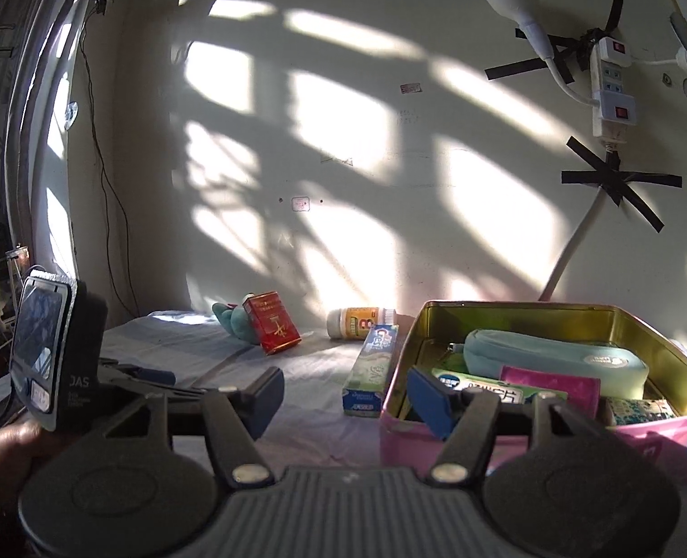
Input: Which sits further from the lens, the magenta packet at (581, 392) or the light blue zip pouch at (554, 355)?
Output: The light blue zip pouch, by depth.
Input: How far is pixel (589, 355) from me, looking through this camera, in centimeters?
Output: About 30.0 cm from the camera.
Input: How far does pixel (293, 32) lie from the point of view of this shot, in centimeters?
Output: Pixel (293, 32) sits about 48.5 cm away.
Input: Of pixel (484, 58) and pixel (165, 303), which is a longer way from the camera?
Output: Pixel (165, 303) is further.
Input: What depth does the camera see pixel (389, 427) at, in centimeters?
Output: It's roughly 19.7 cm from the lens.
Input: How far is pixel (230, 115) from where the picture was taken, in centimeters?
Output: Close to 56.8 cm.
Input: What depth does the camera see pixel (299, 176) at, in centimeters?
Output: About 55.1 cm.
Input: If you stretched a string from pixel (389, 427) straight to pixel (165, 303), how long would it be, in centimeters?
Output: Best guess: 73.4 cm.
